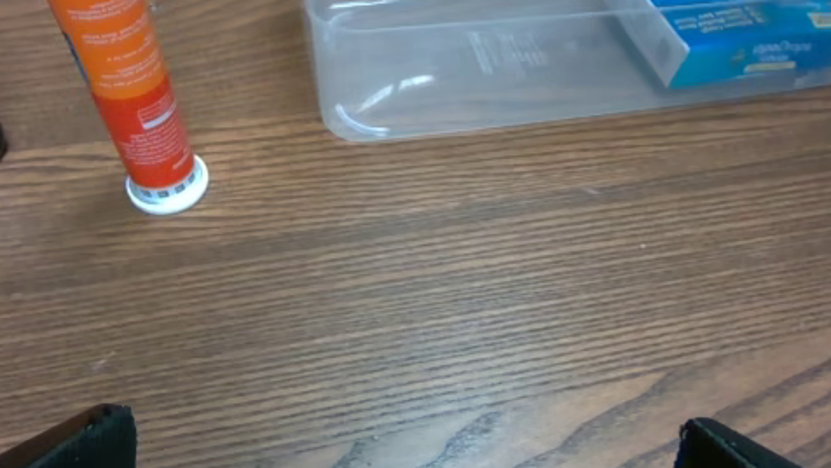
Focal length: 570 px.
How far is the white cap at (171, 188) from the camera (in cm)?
23.5
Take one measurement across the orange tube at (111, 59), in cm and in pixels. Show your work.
Actual span ~ 2.6 cm
Edges: (82, 72), (156, 40)
Apparent span = sqrt((156 - 82)**2 + (72 - 40)**2) = 81 px
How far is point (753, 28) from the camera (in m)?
0.261
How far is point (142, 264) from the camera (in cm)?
22.8
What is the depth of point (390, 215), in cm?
24.8
